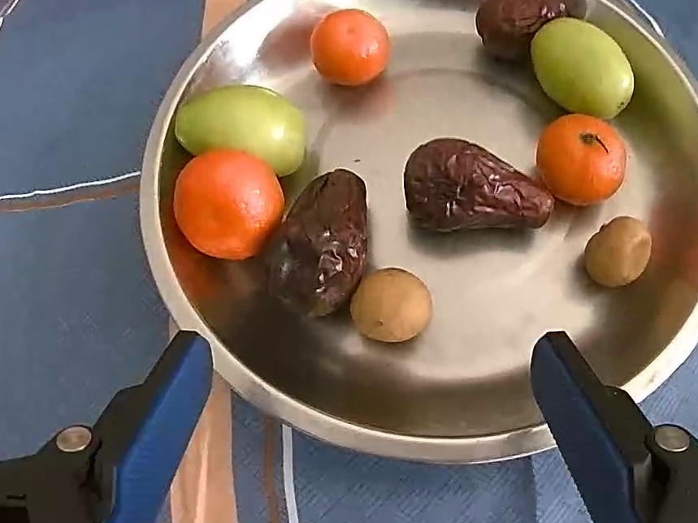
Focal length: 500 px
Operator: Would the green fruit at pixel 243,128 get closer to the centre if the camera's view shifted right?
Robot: no
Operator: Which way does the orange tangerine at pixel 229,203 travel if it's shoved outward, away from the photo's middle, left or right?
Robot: left
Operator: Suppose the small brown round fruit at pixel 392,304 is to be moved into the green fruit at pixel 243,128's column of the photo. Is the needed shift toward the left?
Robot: yes
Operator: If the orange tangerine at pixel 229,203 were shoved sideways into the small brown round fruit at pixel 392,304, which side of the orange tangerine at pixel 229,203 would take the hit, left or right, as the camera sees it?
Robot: right
